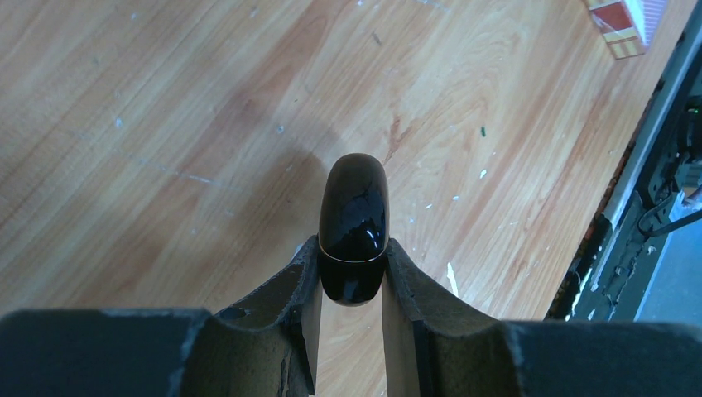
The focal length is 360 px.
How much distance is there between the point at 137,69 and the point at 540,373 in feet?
0.46

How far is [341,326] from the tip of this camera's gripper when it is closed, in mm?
53

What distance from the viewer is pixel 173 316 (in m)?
0.03

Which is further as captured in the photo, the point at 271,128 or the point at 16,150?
the point at 271,128

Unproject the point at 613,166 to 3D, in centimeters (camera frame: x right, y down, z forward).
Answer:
(22.4, -3.1, 31.0)

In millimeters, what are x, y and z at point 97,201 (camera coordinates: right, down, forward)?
(-87, 0, 119)

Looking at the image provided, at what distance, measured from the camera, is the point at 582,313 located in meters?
0.31

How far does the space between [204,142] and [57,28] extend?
0.05 metres

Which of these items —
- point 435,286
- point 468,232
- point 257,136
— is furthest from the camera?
point 468,232

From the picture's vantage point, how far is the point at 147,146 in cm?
12.4

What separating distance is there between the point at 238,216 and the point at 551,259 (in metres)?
0.24

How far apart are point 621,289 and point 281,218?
13.92 inches

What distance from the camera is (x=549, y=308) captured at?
0.30m

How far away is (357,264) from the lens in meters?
0.11

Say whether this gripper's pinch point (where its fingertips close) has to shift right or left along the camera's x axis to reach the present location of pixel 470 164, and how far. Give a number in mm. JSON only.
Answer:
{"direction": "right", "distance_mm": 69}

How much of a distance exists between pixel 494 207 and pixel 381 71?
11.7 cm

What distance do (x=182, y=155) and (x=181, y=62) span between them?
33mm

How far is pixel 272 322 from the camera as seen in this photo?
67 mm

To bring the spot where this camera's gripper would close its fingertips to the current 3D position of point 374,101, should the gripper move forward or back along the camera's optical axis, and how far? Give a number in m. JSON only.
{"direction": "forward", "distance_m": 0.022}

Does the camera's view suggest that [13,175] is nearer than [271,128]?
Yes

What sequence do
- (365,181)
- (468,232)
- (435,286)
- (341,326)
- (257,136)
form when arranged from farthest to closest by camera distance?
(468,232)
(341,326)
(257,136)
(365,181)
(435,286)

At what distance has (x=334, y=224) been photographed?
0.11 m

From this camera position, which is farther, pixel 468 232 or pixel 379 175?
pixel 468 232

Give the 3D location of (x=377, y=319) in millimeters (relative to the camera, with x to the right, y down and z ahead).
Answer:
(11, 63, 190)

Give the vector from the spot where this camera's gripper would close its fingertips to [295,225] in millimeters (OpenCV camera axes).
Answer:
(-26, -7, 9)

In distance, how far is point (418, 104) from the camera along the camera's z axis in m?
0.19

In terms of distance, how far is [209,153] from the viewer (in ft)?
0.45
